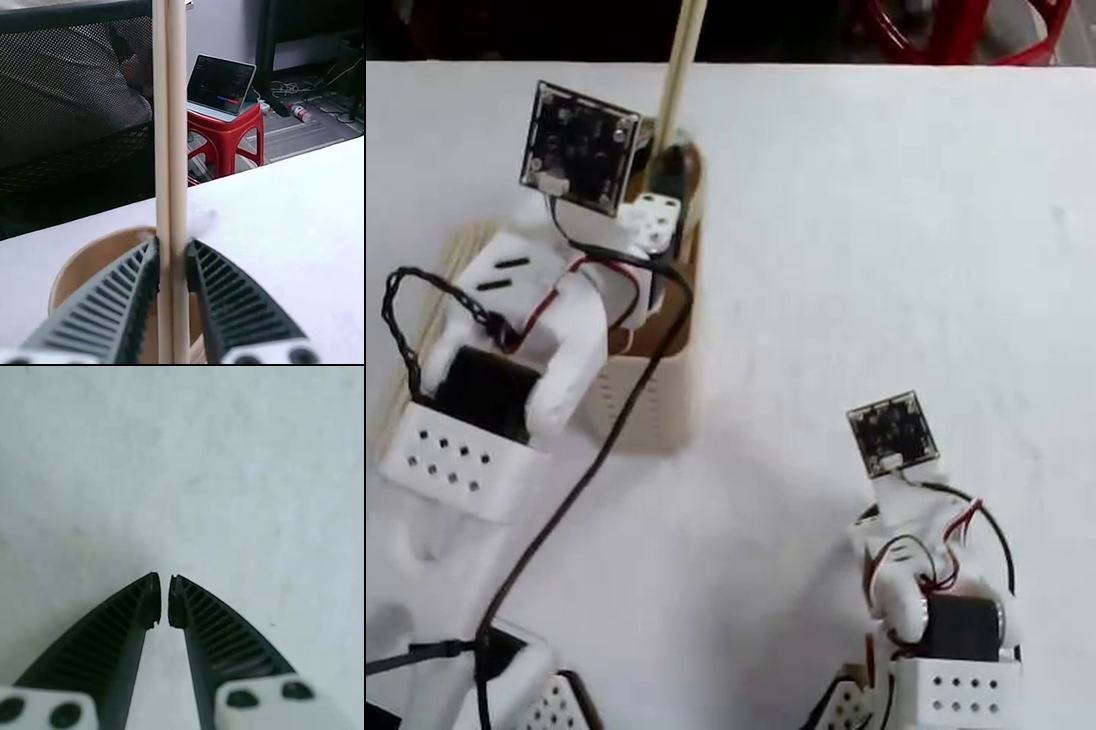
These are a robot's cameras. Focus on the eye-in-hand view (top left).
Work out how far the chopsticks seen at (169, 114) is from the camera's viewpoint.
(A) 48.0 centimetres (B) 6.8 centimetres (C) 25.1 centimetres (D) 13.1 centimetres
D
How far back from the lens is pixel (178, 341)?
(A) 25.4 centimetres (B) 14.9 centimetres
B
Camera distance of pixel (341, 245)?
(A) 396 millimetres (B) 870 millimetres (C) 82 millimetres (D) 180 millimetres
A
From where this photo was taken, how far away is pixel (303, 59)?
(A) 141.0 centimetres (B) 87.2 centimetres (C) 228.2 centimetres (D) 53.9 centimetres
C
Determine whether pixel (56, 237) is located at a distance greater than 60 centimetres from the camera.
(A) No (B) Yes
A
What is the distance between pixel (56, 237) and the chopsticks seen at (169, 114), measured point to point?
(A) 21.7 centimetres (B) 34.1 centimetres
B
